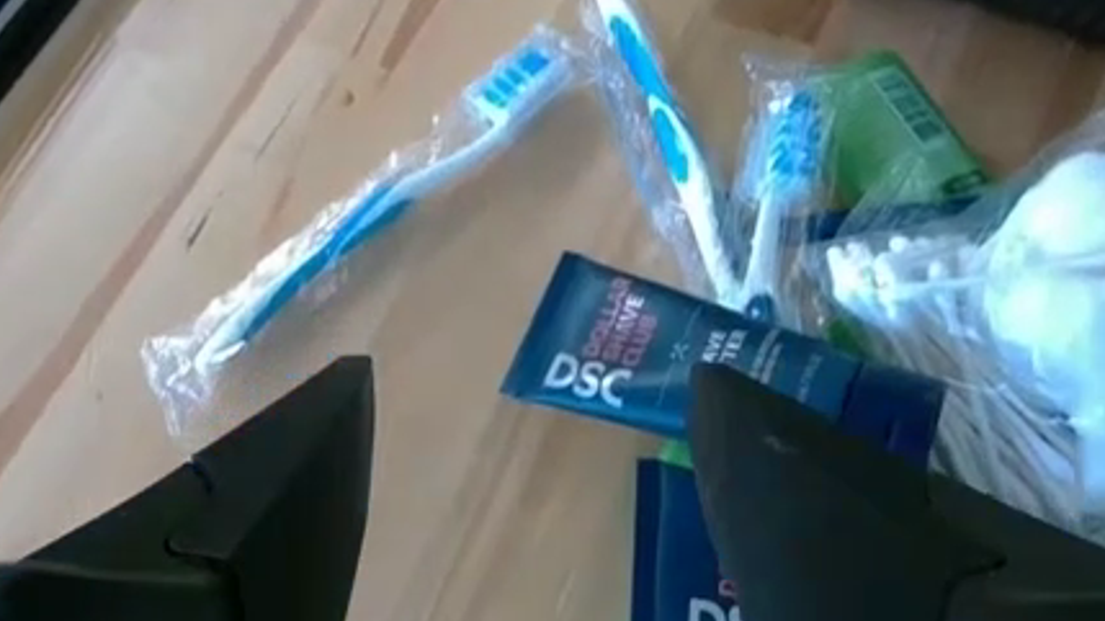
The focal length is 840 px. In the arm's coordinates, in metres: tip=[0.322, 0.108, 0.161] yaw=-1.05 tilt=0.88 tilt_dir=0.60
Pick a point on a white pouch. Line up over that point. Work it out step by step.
White pouch: pixel (1095, 313)
Going straight down, the gripper lands at: (544, 593)
Gap right in the picture: about 0.124 m
Gap up in the picture: about 0.043 m
Picture right, in the arm's axes = (cos(yaw), sin(yaw)) = (cos(-1.05), sin(-1.05)) = (0.498, -0.867)
Picture up, in the arm's axes = (-sin(yaw), cos(yaw)) = (0.867, 0.498)
Move = gap right * picture right + gap up * picture up = 0.124 * (0.498, -0.867) + 0.043 * (0.867, 0.498) = (0.099, -0.086) m
New position = tip + move = (0.322, 0.108) + (0.099, -0.086) = (0.421, 0.022) m
Distance to move = sqrt(0.099^2 + (-0.086)^2) = 0.131 m
Lined up already (within 0.02 m)? 0.131 >= 0.02, so no
